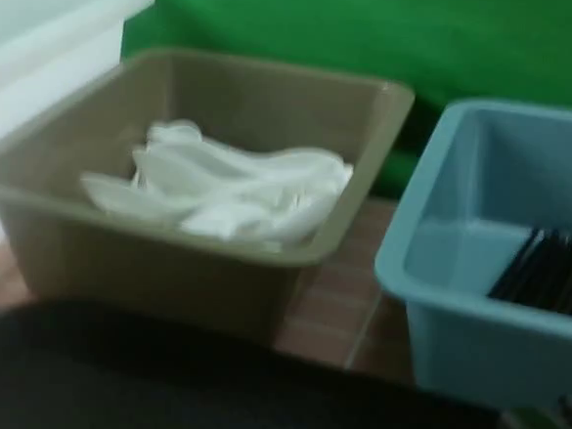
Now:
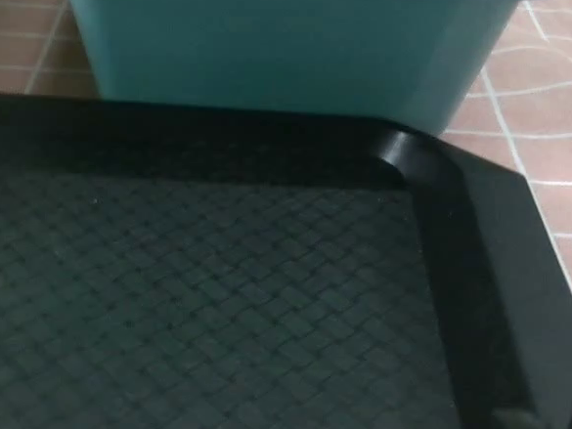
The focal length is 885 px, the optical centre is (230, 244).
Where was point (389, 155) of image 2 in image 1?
out of view
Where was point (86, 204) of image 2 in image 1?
out of view
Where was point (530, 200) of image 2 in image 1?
out of view
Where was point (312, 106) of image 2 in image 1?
out of view
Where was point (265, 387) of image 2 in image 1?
out of view
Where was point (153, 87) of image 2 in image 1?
[464, 388]
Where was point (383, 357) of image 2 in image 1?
out of view
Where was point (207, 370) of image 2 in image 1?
out of view
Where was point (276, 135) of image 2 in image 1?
out of view
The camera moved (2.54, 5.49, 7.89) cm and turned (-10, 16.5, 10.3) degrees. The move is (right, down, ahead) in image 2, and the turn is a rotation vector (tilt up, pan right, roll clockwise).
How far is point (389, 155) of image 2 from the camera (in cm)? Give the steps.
Same point in image 1: out of view, so can't triangulate
Depth ≈ 40.8 cm
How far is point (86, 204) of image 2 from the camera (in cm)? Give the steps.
Same point in image 1: out of view, so can't triangulate
Depth ≈ 37.8 cm
